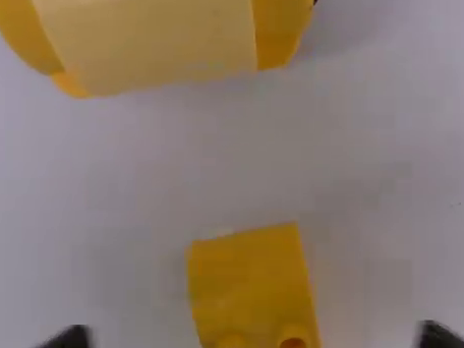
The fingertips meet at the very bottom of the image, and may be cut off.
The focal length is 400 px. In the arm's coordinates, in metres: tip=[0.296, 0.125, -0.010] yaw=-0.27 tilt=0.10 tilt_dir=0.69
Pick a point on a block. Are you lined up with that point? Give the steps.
Block: at (252, 308)
Where the gripper would land: (252, 334)
Gap right in the image ~ 0.000 m
Gap up in the image ~ 0.006 m
Image right, in the arm's axes = (cos(yaw), sin(yaw)) = (cos(-0.27), sin(-0.27)) = (0.964, -0.267)
Image up, in the arm's axes = (-sin(yaw), cos(yaw)) = (0.267, 0.964)
Move = gap right * image right + gap up * image up = 0.000 * (0.964, -0.267) + 0.006 * (0.267, 0.964) = (0.002, 0.006) m
Goal = tip + move = (0.296, 0.125) + (0.002, 0.006) = (0.298, 0.131) m
Distance to move = sqrt(0.002**2 + 0.006**2) = 0.006 m
Lined up (within 0.02 m)? 0.006 < 0.02, so yes
